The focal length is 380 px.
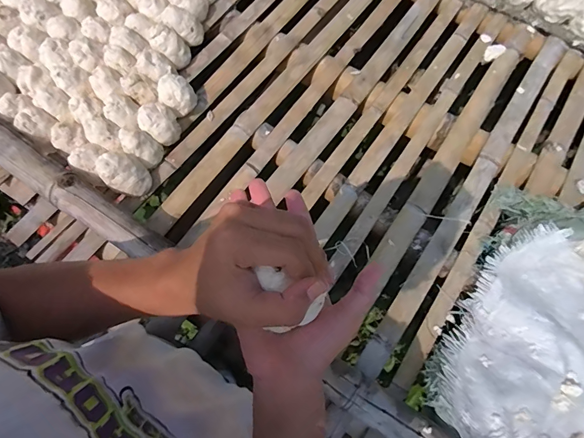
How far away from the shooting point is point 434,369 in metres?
0.61

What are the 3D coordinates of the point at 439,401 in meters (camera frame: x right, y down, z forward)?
(0.213, 0.266, 0.576)

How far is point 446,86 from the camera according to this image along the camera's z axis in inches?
34.68

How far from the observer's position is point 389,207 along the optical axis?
0.76 metres

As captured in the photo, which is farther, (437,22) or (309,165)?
(437,22)

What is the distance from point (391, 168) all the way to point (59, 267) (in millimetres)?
620

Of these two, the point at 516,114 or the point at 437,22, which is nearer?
the point at 516,114

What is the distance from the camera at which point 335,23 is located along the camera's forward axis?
909 millimetres

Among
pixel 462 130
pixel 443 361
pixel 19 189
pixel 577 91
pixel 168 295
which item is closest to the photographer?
pixel 168 295

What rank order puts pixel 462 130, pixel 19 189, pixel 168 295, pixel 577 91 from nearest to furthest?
pixel 168 295 < pixel 19 189 < pixel 462 130 < pixel 577 91

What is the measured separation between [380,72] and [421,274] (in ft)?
1.51

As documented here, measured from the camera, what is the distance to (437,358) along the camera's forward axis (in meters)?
0.62

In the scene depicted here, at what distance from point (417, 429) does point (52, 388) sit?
0.49 meters

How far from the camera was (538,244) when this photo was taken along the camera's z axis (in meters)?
0.69

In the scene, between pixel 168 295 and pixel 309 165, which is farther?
pixel 309 165

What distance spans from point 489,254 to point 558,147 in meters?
0.33

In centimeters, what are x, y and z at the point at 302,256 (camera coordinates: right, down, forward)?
(0.7, 2.6, 26.4)

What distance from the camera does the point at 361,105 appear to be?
835 millimetres

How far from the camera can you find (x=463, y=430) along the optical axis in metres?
0.56

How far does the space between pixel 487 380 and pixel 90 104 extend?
827 millimetres

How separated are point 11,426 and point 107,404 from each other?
0.07 metres

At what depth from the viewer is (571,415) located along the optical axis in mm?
662

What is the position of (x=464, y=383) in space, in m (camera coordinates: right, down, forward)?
(0.265, 0.255, 0.618)
